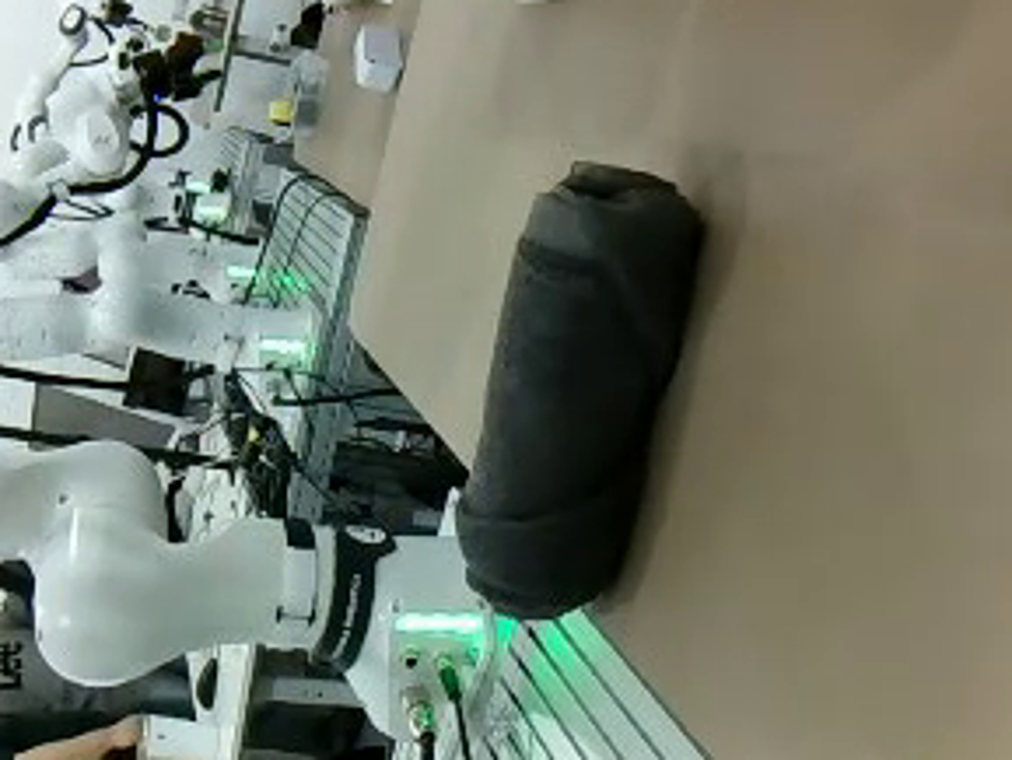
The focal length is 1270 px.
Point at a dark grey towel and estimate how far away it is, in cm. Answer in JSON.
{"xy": [600, 285], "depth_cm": 53.7}
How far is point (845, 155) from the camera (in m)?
0.471
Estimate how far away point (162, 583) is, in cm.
98.2
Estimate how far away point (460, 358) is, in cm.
87.5
